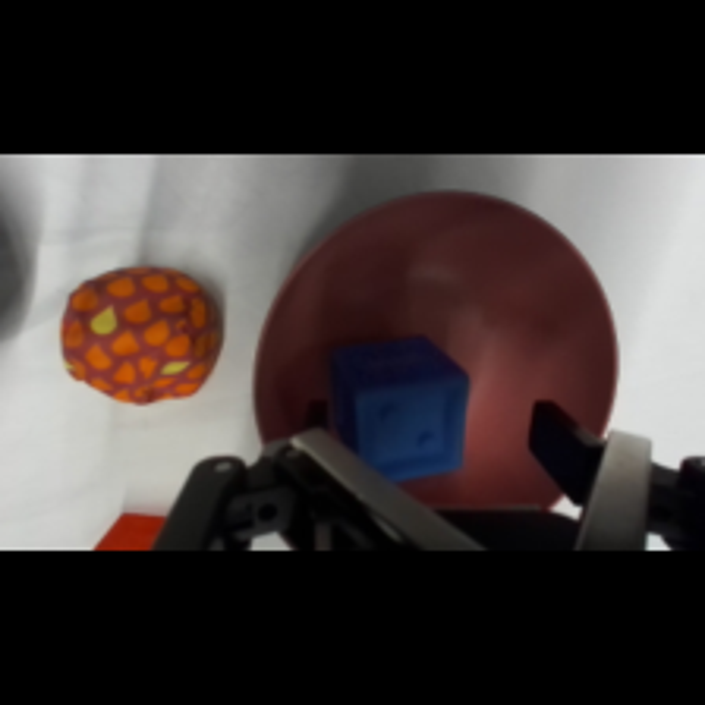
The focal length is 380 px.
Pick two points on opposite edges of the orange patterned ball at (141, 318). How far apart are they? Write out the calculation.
Real size ≈ 6.4 cm
Endpoints: (141, 269), (141, 404)
Size in pixels = 404 - 269 = 135 px
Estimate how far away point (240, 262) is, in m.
0.212
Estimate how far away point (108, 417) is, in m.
0.216
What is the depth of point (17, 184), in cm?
19.2
